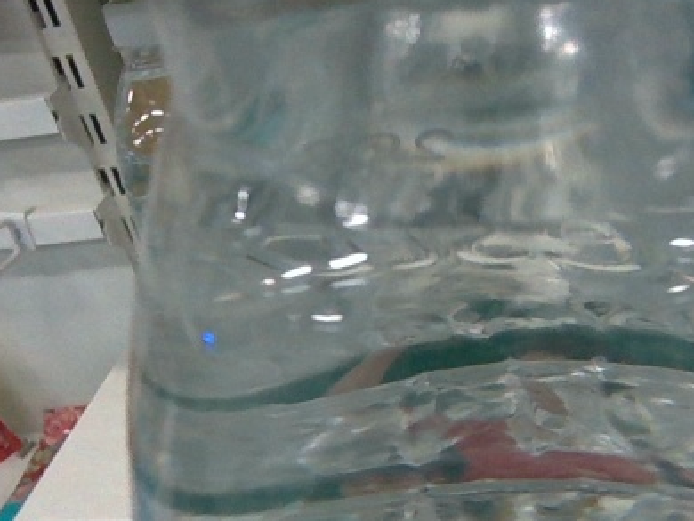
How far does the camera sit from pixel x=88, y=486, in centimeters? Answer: 39.3
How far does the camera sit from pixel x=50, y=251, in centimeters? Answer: 70.2
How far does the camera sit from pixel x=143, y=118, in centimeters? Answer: 31.1
